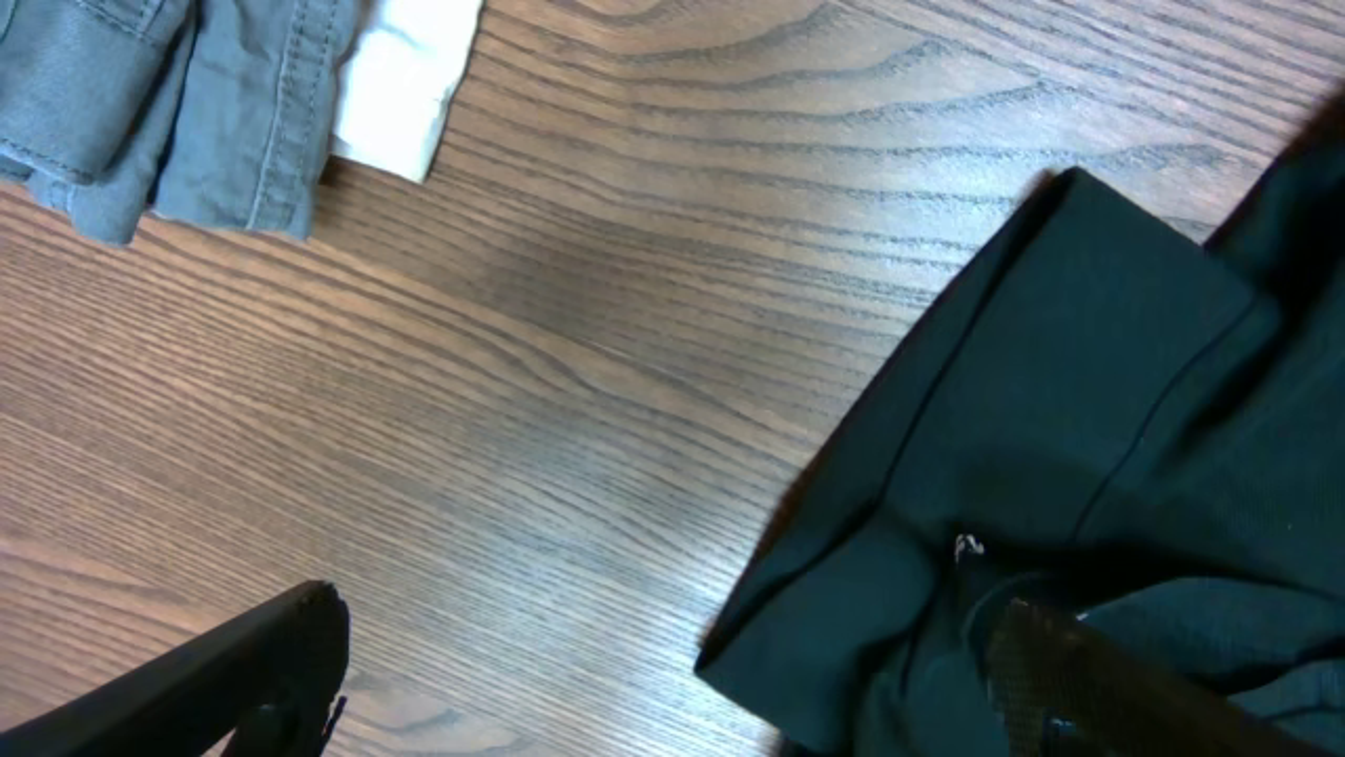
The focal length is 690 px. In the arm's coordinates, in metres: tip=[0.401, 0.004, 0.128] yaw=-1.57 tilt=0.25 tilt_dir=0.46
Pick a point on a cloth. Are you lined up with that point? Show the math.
Cloth: at (1089, 423)
Spot straight below the gripper: (719, 391)
Offset right in the image ≈ 0.113 m
Offset up in the image ≈ -0.003 m
Image right, in the arm's axes = (cos(yaw), sin(yaw)) = (cos(-1.57), sin(-1.57)) = (0.001, -1.000)
Image up, in the arm's axes = (-sin(yaw), cos(yaw)) = (1.000, 0.001)
Move = offset right * image right + offset up * image up = 0.113 * (0.001, -1.000) + (-0.003) * (1.000, 0.001) = (-0.003, -0.113) m
Goal = tip + move = (0.401, 0.004) + (-0.003, -0.113) = (0.398, -0.109) m
Length of the move = sqrt((-0.003)^2 + (-0.113)^2) = 0.113 m
Lined up (within 0.02 m)? 0.113 >= 0.02, so no
